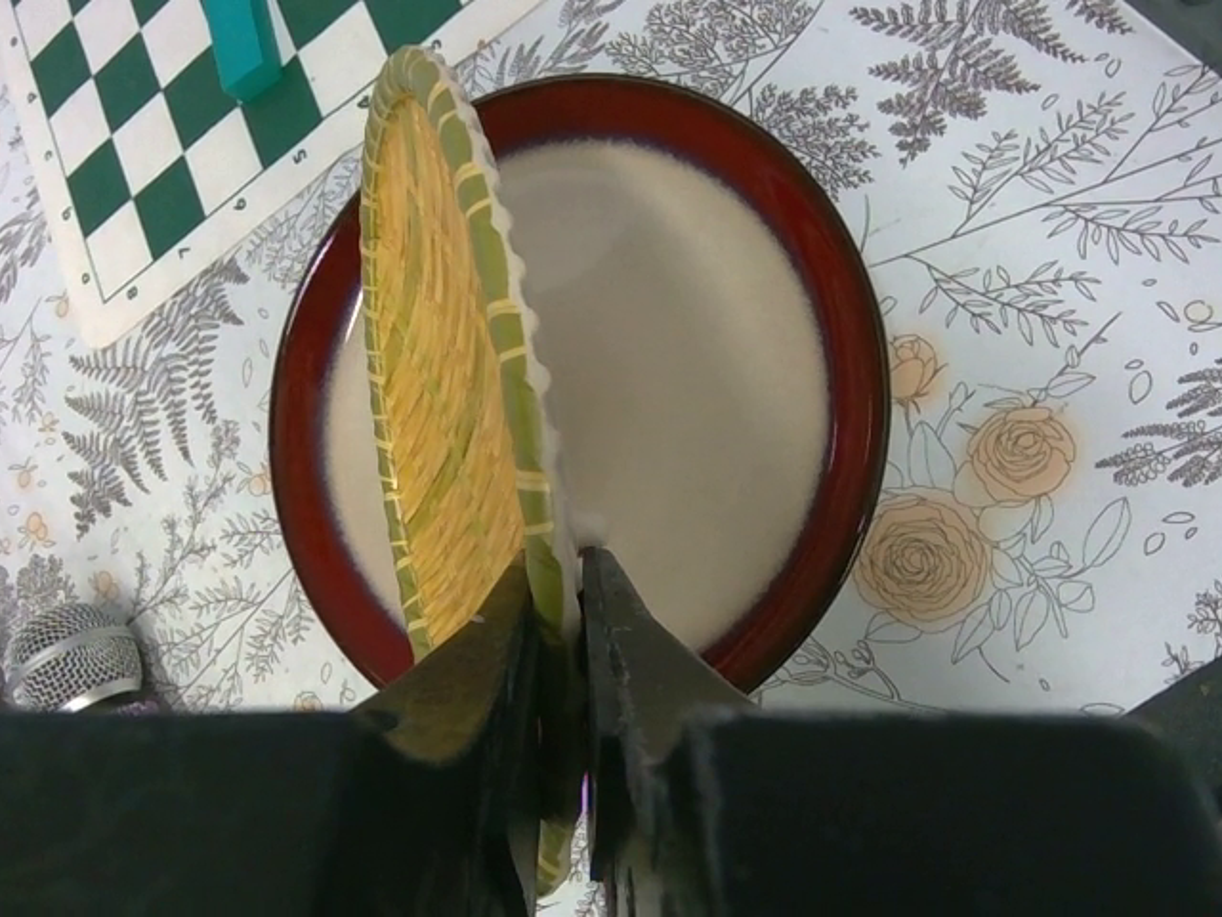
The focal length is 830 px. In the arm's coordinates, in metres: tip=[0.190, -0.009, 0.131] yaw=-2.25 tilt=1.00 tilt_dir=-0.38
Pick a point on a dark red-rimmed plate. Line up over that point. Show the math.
Dark red-rimmed plate: pixel (558, 109)
Spot straight below the gripper: (707, 550)
Offset right in the image ≈ -0.042 m
Offset up in the image ≈ 0.135 m
Image right, in the arm's axes = (cos(yaw), sin(yaw)) = (cos(-2.25), sin(-2.25)) = (-0.628, -0.778)
Image up, in the arm's axes = (-sin(yaw), cos(yaw)) = (0.778, -0.628)
Move = offset right × image right + offset up × image up = -0.042 × (-0.628, -0.778) + 0.135 × (0.778, -0.628) = (0.131, -0.052) m
Goal = tip + move = (0.190, -0.009) + (0.131, -0.052) = (0.321, -0.061) m
Distance to move = √(0.131² + (-0.052)²) = 0.141 m
Lined up already (within 0.02 m)? 0.141 ≥ 0.02, so no
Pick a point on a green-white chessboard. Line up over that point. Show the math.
Green-white chessboard: pixel (170, 167)
Spot straight below the gripper: (707, 550)
Offset right in the image ≈ -0.260 m
Offset up in the image ≈ 0.172 m
Image right, in the arm's axes = (cos(yaw), sin(yaw)) = (cos(-2.25), sin(-2.25)) = (-0.628, -0.778)
Image up, in the arm's axes = (-sin(yaw), cos(yaw)) = (0.778, -0.628)
Move = offset right × image right + offset up × image up = -0.260 × (-0.628, -0.778) + 0.172 × (0.778, -0.628) = (0.297, 0.094) m
Goal = tip + move = (0.190, -0.009) + (0.297, 0.094) = (0.487, 0.085) m
Distance to move = √(0.297² + 0.094²) = 0.312 m
Lined up already (within 0.02 m)? 0.312 ≥ 0.02, so no
